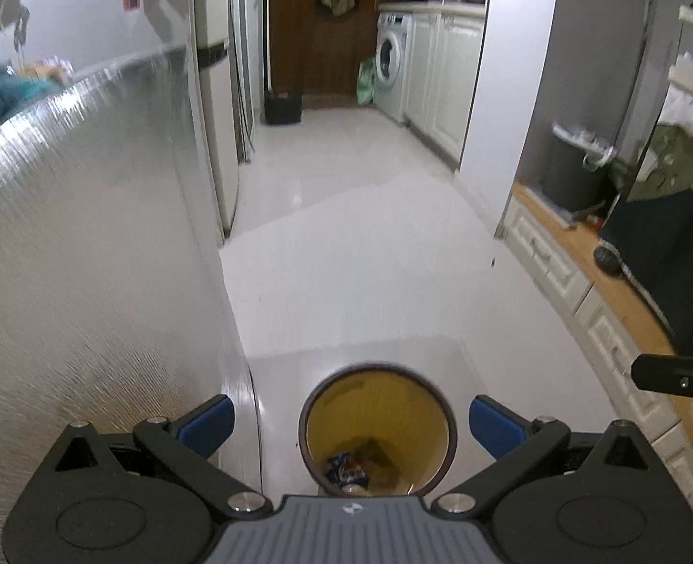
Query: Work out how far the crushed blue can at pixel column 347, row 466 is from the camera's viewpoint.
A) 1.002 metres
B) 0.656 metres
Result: B) 0.656 metres
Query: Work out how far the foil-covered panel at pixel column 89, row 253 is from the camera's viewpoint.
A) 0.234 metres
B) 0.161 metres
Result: B) 0.161 metres
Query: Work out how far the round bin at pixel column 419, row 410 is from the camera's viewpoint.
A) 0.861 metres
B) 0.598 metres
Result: B) 0.598 metres
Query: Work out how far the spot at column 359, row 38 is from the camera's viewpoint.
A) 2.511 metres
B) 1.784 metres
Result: A) 2.511 metres
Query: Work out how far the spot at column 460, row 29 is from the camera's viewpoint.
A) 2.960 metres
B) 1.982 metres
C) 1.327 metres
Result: C) 1.327 metres
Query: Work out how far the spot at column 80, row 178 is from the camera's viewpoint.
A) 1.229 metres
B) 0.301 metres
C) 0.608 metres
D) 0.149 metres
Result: D) 0.149 metres
